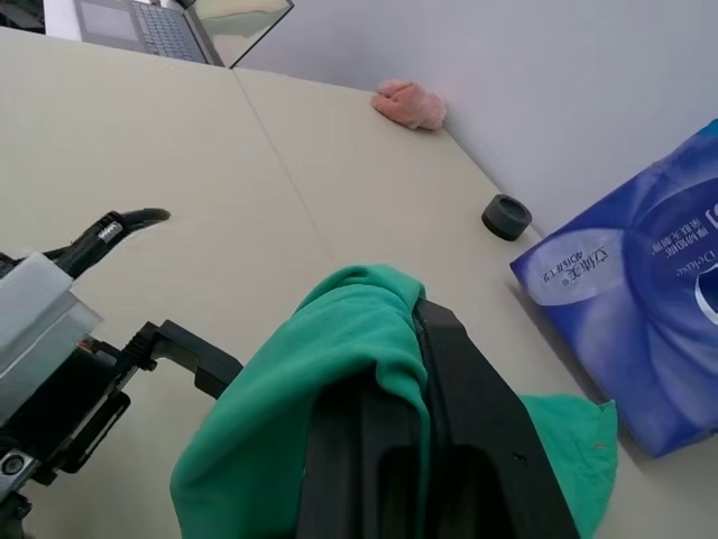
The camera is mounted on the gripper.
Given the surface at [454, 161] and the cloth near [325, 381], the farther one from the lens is the surface at [454, 161].
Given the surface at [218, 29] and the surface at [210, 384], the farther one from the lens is the surface at [218, 29].
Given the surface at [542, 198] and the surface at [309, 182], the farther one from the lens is the surface at [542, 198].
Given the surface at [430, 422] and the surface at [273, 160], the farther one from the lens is the surface at [273, 160].
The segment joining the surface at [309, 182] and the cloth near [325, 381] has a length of 49 cm.
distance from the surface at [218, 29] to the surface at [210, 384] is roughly 96 cm
